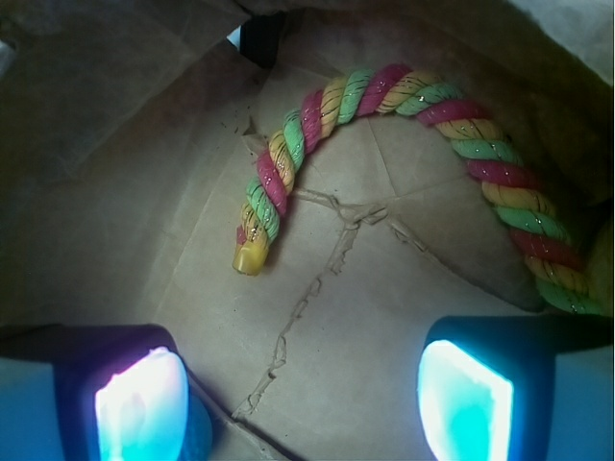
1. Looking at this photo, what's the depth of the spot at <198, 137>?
About 5.8 inches.
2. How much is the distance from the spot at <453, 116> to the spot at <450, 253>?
Straight line: 2.1 inches.
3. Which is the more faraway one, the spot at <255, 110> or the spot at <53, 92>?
The spot at <255, 110>, by depth.
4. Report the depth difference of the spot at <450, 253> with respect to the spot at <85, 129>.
It's 1.0 inches deeper.
